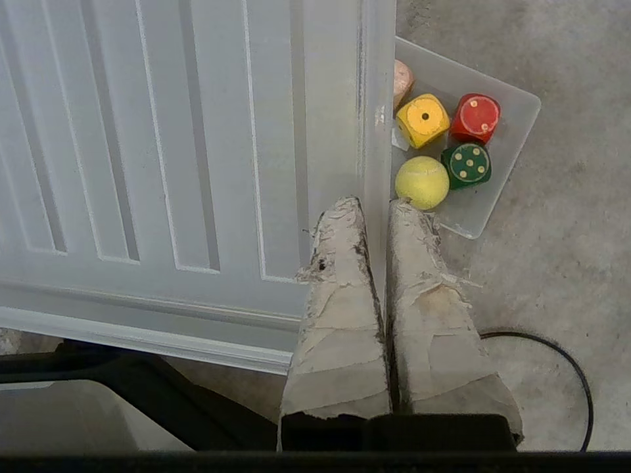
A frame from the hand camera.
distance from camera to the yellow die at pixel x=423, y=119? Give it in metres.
0.500

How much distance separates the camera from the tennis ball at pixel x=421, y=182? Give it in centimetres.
49.5

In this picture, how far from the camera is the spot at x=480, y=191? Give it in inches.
20.1

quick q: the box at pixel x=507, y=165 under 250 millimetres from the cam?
Nope

